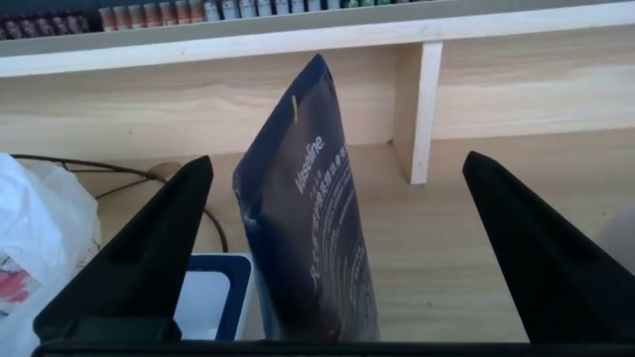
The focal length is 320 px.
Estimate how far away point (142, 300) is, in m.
0.071
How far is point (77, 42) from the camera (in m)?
0.353
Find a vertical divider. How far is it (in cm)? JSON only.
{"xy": [420, 55], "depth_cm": 30.6}
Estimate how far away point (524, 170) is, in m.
0.390
